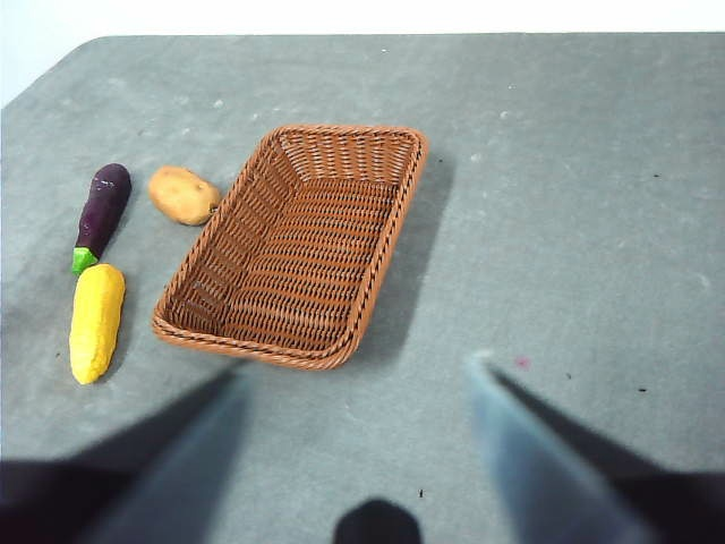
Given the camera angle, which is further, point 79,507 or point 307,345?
point 307,345

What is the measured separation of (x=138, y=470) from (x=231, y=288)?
0.450 meters

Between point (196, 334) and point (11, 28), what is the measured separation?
0.839 meters

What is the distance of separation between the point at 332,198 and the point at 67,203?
363 millimetres

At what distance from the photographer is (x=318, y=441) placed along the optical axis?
409 mm

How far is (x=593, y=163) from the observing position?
0.541 meters

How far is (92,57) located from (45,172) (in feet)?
1.075

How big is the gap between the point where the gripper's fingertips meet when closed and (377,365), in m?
0.311

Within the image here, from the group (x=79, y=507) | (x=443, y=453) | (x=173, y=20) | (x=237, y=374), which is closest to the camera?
(x=79, y=507)

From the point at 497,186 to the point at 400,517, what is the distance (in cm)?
34.1

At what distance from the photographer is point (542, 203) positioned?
51.9cm

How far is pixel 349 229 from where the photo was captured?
1.754ft

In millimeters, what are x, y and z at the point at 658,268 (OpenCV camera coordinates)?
(251, -2, 448)

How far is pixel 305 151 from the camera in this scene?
1.896 ft

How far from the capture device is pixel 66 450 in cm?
44.7

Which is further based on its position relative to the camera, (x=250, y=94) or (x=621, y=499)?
(x=250, y=94)

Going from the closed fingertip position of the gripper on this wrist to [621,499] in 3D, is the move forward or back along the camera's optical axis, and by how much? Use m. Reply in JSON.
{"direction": "back", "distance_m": 0.066}

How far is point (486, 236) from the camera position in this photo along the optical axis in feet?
1.655

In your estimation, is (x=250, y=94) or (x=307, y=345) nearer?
(x=307, y=345)

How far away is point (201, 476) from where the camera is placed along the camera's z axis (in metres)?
0.089

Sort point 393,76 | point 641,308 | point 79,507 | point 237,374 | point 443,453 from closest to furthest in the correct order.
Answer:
point 79,507 → point 443,453 → point 641,308 → point 237,374 → point 393,76

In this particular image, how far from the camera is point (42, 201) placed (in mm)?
678

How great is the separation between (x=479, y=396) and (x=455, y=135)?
1.758ft

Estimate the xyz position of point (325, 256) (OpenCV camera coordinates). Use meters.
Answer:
(-0.047, -0.014, 0.516)

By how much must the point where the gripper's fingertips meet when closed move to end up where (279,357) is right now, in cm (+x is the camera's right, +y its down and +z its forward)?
(-7.0, 4.1, 25.5)

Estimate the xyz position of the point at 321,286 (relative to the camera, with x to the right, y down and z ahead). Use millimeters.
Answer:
(-49, 15, 495)

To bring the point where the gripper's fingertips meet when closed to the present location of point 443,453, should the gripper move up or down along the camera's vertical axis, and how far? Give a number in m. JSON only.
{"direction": "down", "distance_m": 0.112}
